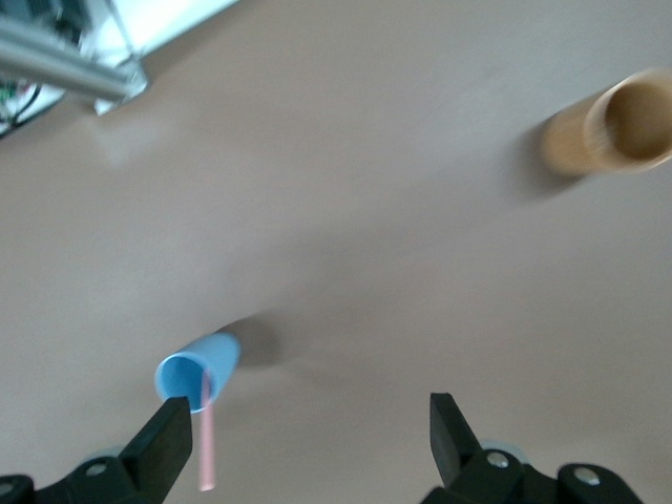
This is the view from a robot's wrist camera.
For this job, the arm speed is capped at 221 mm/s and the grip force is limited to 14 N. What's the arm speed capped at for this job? The arm speed is capped at 221 mm/s.
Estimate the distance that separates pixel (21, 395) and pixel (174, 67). 595 mm
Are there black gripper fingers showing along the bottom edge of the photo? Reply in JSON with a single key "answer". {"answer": "yes"}
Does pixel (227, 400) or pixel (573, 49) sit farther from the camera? pixel (227, 400)
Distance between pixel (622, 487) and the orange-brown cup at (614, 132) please 462 mm
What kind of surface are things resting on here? A smooth, plain greyish surface
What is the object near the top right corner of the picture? A tan cup
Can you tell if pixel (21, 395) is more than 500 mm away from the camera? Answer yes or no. yes
